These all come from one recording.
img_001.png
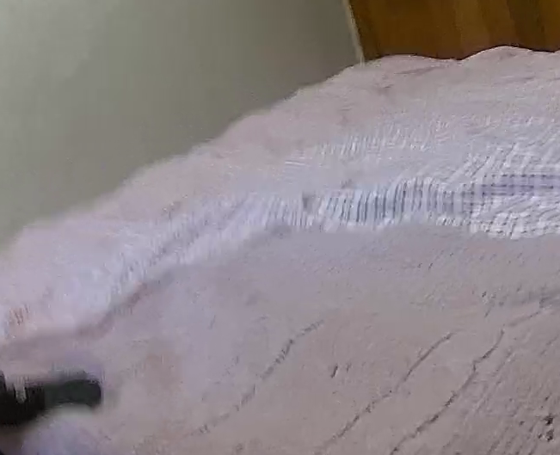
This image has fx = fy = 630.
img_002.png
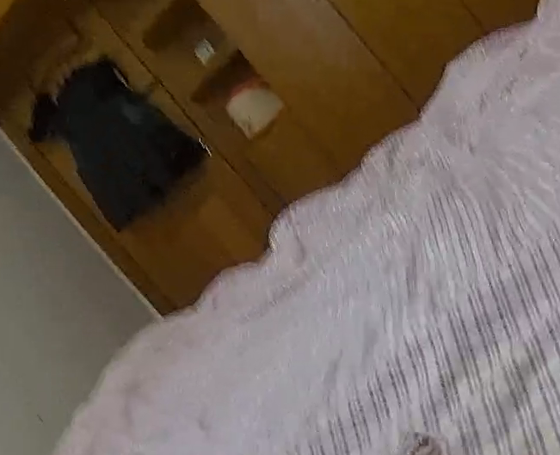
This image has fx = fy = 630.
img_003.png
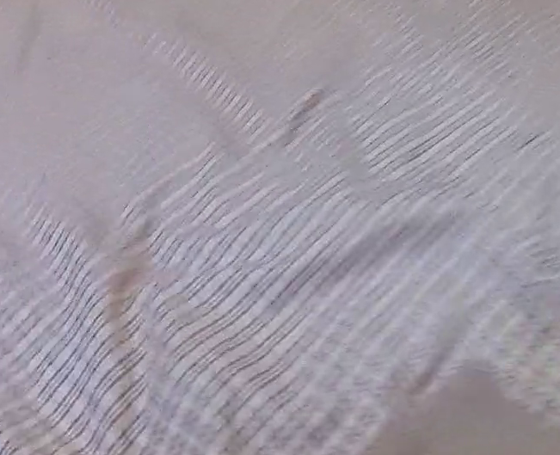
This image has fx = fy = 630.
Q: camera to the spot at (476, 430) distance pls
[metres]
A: Approximately 0.33 metres.
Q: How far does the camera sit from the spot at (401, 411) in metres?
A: Approximately 0.33 metres.
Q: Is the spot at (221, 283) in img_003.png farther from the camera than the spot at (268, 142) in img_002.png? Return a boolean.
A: False
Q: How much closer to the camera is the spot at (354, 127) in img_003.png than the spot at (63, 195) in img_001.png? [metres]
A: 1.98 metres.
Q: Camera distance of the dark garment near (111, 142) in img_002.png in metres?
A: Approximately 3.74 metres.
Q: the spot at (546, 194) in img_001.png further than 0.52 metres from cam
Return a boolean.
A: False
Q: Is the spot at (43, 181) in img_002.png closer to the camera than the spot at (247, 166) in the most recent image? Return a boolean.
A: False
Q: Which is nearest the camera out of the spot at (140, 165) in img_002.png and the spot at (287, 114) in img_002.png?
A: The spot at (287, 114) in img_002.png.
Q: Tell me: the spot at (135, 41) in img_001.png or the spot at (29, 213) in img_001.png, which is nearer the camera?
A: The spot at (29, 213) in img_001.png.
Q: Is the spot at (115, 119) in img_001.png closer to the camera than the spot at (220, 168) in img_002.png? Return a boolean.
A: True
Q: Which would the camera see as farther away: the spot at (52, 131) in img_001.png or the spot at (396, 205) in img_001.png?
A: The spot at (52, 131) in img_001.png.
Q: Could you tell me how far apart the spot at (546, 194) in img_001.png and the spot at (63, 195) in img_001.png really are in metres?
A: Approximately 2.38 metres.
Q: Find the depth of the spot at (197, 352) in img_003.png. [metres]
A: Approximately 0.35 metres.
